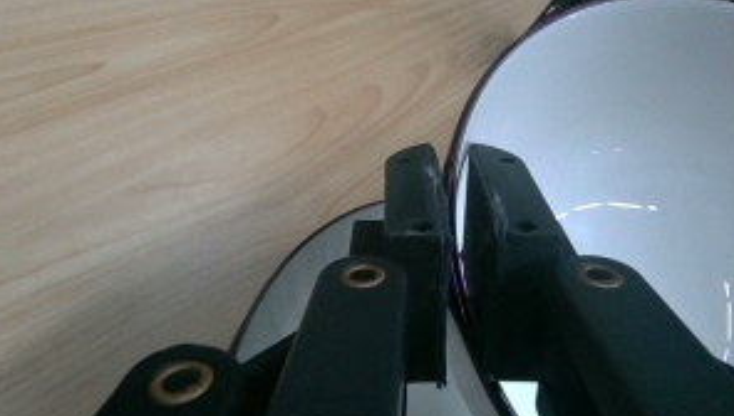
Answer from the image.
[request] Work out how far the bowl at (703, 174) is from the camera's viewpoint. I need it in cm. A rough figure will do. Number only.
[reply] 16
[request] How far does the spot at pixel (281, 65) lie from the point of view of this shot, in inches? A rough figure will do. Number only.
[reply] 10
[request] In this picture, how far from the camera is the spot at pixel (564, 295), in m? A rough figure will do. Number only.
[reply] 0.07
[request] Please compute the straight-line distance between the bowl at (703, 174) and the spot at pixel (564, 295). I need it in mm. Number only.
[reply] 125
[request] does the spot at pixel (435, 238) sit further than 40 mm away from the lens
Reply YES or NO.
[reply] YES
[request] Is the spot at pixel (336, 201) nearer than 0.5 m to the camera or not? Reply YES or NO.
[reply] YES
